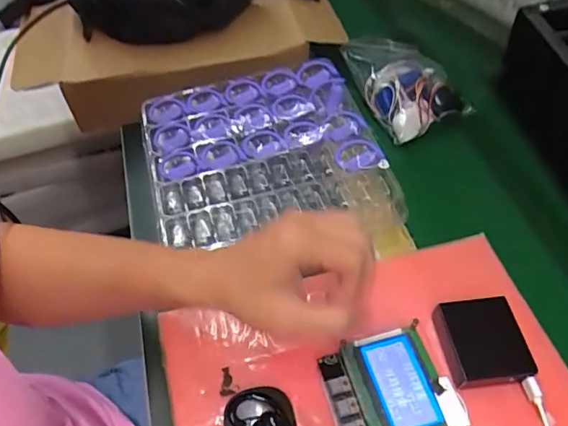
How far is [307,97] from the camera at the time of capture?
1.878ft

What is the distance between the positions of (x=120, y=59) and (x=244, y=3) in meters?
0.178

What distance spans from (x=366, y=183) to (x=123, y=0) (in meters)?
0.390

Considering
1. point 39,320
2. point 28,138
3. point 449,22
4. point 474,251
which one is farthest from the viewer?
point 28,138

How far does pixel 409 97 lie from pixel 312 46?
0.139 metres

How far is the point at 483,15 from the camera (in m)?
0.673

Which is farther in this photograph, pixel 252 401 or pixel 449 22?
pixel 449 22

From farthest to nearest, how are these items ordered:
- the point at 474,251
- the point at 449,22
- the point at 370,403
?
1. the point at 449,22
2. the point at 474,251
3. the point at 370,403

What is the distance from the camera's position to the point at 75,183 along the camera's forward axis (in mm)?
1009

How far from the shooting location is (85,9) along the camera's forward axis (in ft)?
2.088

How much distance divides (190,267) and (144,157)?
0.258m

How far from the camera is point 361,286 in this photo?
0.339 m

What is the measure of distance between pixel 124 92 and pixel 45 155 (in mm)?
494

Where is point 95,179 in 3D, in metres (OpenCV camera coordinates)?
(-0.396, -0.070, 1.011)

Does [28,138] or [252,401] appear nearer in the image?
[252,401]

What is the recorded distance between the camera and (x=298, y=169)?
1.805 feet

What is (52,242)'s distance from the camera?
42.0cm

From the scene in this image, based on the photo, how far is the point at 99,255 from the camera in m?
0.405

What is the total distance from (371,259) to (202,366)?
0.210 m

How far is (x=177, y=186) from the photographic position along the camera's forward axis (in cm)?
52.3

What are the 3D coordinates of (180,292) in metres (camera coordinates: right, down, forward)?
(-0.078, 0.060, 0.359)

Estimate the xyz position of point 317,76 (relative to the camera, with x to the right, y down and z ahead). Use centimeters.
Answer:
(4.0, -16.3, 59.1)

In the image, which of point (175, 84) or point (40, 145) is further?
point (40, 145)
